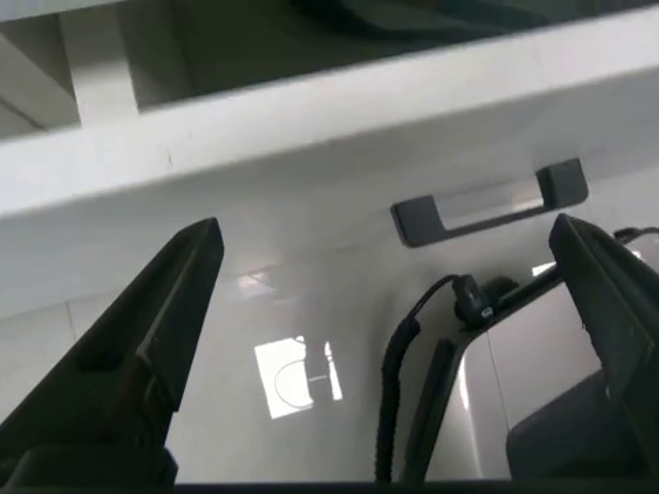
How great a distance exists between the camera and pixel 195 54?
1.019 feet

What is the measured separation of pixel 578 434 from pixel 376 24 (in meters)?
0.409

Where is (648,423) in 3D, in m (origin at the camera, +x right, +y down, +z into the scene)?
(0.062, 0.035, 0.083)

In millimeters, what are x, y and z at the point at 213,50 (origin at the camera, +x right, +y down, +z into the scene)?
(-79, -134, 312)

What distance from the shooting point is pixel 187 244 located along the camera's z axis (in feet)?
0.377

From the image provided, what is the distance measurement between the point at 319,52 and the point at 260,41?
1.62 inches

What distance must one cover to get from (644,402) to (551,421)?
0.388 metres

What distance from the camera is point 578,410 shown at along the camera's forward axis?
0.418 m

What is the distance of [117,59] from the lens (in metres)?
0.163

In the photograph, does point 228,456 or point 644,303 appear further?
point 228,456

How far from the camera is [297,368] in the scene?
0.659 metres

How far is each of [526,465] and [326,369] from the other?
0.319m

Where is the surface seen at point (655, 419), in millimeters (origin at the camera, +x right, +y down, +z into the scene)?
(62, 33, 81)

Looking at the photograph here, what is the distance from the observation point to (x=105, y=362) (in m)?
0.086

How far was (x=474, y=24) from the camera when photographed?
12.89 inches

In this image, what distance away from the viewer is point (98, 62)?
0.162m

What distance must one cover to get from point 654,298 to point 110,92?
0.177 metres

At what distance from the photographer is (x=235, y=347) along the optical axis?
2.162 ft
